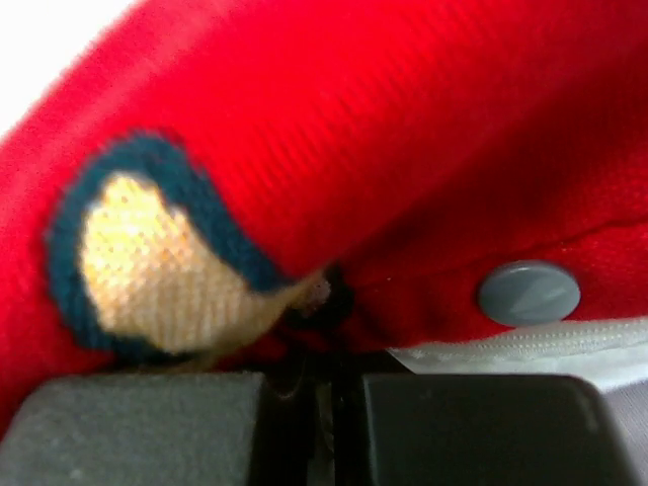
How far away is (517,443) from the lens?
1.21 inches

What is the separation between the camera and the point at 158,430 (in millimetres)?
33

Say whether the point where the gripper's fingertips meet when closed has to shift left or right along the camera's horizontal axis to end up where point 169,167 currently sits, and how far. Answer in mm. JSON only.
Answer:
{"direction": "left", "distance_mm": 22}

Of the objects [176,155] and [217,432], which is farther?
[176,155]

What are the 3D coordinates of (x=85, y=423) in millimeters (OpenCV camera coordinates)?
(-20, 14, 32)

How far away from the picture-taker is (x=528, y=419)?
0.104 feet

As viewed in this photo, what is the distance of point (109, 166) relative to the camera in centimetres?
6.0

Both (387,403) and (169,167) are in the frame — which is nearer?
(387,403)

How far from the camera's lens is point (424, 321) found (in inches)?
3.62

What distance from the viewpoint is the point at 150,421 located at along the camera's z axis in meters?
0.033

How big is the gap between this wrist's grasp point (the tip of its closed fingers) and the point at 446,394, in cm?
11.5

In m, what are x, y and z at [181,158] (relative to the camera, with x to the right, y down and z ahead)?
(-0.022, -0.013, 0.059)

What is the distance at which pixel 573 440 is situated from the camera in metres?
0.031

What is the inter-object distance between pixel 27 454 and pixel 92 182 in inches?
1.60

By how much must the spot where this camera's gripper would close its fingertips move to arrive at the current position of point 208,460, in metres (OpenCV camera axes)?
(-0.008, -0.006, -0.117)

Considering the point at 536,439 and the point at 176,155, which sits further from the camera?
the point at 176,155

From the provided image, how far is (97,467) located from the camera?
1.17 inches

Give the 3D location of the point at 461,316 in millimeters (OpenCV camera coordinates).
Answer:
(30, 16, 91)

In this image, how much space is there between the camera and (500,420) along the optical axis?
3.2 cm
